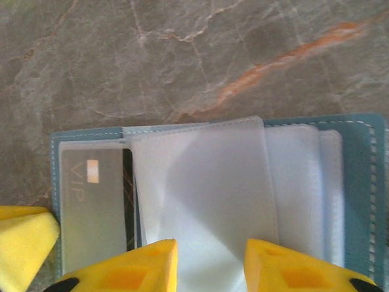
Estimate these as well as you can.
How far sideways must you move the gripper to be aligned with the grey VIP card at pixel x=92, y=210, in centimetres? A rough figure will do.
left 6 centimetres
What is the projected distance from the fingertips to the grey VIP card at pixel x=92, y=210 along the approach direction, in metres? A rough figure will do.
roughly 0.03 metres
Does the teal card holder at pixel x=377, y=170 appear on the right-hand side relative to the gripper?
yes
